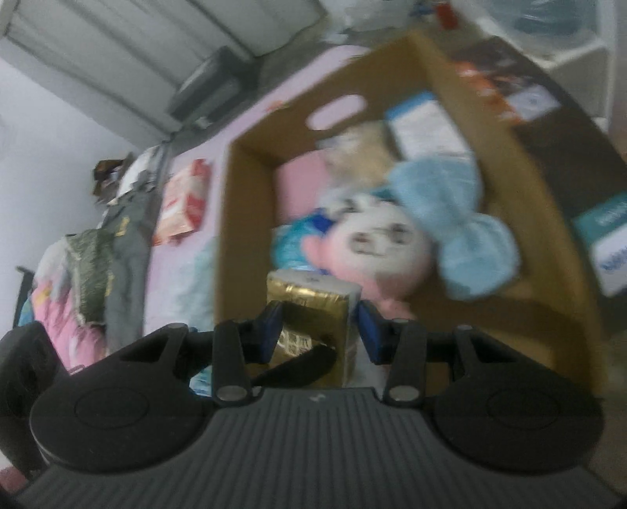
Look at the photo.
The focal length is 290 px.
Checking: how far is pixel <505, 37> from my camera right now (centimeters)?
42.6 centimeters
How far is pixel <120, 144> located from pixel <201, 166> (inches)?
96.7 inches
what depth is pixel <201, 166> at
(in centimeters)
62.4 centimeters
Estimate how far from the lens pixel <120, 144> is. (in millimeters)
2263 millimeters
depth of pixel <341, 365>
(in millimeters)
126 millimeters
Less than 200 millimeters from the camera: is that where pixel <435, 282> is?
no
